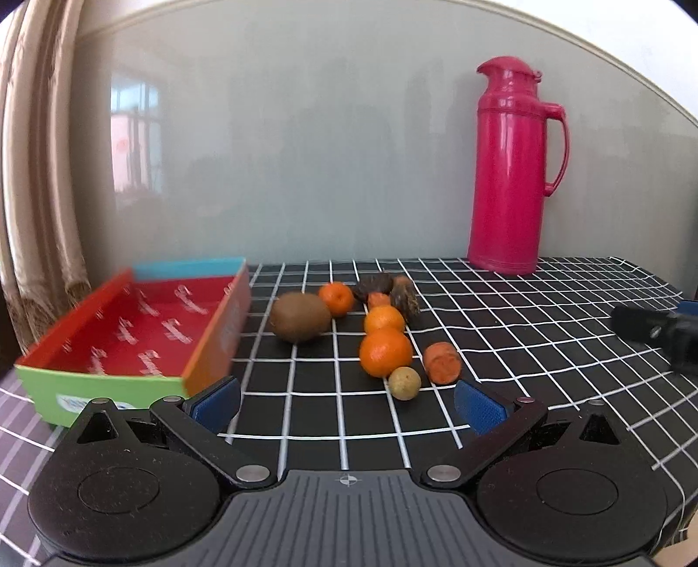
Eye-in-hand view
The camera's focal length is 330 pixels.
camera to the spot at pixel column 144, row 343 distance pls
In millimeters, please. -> 292 millimeters.
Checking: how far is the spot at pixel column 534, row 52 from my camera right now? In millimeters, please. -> I'd say 445 millimeters.
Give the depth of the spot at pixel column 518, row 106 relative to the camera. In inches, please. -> 15.6 inches, roughly.
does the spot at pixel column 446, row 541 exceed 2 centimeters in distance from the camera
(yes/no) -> yes
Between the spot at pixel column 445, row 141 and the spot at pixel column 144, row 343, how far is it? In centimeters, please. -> ~55.8 centimeters
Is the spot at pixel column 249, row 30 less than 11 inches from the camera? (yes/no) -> no
